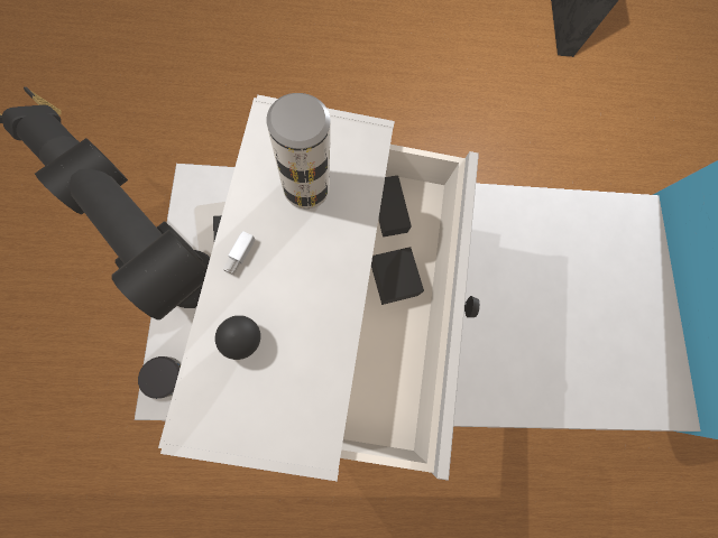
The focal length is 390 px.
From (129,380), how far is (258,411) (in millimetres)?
1516

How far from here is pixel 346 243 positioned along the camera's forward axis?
435 millimetres

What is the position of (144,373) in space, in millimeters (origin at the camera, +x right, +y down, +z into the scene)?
(-444, 217, 797)

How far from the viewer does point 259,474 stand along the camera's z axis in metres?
1.55

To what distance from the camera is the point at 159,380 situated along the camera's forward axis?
2.611 feet

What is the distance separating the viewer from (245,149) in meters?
0.45

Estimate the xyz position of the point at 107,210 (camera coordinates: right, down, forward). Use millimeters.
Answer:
(-422, -99, 646)

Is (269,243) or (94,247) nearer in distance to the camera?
(269,243)

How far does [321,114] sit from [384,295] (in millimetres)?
237

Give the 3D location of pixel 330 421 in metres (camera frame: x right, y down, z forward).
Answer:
(-0.029, 0.154, 0.388)

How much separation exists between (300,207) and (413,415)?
0.952ft

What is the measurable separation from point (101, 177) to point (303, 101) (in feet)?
1.84

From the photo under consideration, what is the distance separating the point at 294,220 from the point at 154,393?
0.58 m

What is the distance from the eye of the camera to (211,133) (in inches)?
74.92

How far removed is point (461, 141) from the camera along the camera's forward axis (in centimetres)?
200.7

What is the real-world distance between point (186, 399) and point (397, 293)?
0.858 ft

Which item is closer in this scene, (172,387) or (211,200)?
(172,387)

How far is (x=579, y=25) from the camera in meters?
2.00

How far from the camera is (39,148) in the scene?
0.71 meters

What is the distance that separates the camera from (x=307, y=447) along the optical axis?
380 mm

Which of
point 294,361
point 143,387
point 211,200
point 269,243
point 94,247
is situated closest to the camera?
point 294,361

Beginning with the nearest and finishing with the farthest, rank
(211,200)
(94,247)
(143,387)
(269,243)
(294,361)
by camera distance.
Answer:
(294,361) → (269,243) → (143,387) → (211,200) → (94,247)
